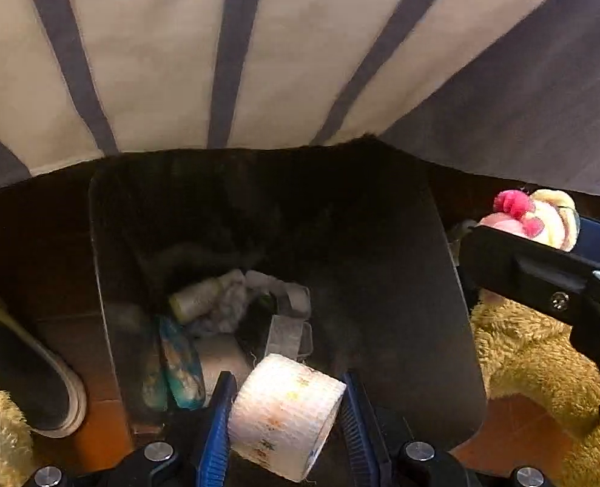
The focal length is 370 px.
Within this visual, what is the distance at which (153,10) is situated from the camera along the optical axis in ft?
0.279

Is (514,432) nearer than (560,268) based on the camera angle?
No

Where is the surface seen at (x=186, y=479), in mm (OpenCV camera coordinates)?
(-23, 48, 63)

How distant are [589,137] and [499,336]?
0.655ft

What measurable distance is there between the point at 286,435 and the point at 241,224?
0.308 m

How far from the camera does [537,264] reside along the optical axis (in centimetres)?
8.5

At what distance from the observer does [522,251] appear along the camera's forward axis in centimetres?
9.0

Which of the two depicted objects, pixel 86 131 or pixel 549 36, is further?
pixel 86 131

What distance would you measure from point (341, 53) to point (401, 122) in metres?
0.080

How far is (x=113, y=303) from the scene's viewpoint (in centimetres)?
15.4

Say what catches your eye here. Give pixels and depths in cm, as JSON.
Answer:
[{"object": "black trash bin", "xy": [446, 322], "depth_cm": 21.9}, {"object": "white bandage roll", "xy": [286, 418], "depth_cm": 9.1}]

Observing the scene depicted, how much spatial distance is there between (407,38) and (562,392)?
30.3 cm

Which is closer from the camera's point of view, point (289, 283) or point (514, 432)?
point (289, 283)

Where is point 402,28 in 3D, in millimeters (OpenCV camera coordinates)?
(35, -74, 109)

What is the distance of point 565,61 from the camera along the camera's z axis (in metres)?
0.118

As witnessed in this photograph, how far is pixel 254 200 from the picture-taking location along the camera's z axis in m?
0.377

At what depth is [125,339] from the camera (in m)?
0.159

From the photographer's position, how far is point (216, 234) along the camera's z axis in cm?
37.4
